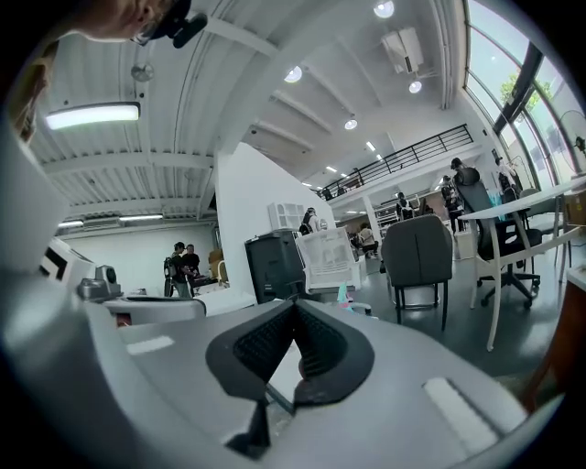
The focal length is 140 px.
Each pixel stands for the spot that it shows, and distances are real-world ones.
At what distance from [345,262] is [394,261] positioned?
0.404m

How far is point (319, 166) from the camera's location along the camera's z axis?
6.406 metres

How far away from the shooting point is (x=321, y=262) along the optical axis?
45.85 inches

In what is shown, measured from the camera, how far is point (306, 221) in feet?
8.027

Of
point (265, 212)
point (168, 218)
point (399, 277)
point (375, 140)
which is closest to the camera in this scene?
point (399, 277)

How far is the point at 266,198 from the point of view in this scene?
303.5cm

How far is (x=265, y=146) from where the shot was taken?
17.925 feet

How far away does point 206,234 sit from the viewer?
4.317 metres

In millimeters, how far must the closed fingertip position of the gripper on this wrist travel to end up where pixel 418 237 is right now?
836

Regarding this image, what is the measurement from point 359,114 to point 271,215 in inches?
202.34

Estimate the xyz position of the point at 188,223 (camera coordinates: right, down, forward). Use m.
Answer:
(-3.528, -0.319, 3.902)

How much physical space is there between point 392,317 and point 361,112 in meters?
6.222

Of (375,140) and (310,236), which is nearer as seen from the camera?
(310,236)

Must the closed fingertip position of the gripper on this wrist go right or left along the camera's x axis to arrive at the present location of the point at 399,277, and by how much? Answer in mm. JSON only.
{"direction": "right", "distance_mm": 647}

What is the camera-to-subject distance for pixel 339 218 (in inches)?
270.71

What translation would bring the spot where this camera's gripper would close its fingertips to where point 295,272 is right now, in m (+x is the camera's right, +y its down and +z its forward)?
(0.012, 0.397, 1.415)

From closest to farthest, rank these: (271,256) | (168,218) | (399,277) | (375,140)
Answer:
1. (399,277)
2. (271,256)
3. (168,218)
4. (375,140)

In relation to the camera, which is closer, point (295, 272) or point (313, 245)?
point (313, 245)

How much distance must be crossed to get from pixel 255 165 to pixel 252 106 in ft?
6.651

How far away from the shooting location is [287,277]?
142.8cm

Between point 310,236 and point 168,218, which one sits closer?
point 310,236

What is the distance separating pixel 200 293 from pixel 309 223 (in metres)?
1.990

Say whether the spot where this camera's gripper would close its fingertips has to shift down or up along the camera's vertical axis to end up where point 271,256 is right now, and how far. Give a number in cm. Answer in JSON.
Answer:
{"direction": "down", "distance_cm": 21.5}

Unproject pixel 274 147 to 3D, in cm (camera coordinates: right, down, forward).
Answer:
(-93.6, -388.5, 564.1)

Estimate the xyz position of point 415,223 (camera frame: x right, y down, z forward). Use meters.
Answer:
(0.638, -0.051, 0.596)

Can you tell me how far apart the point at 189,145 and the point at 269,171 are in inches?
79.45

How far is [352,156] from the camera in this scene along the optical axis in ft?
19.236
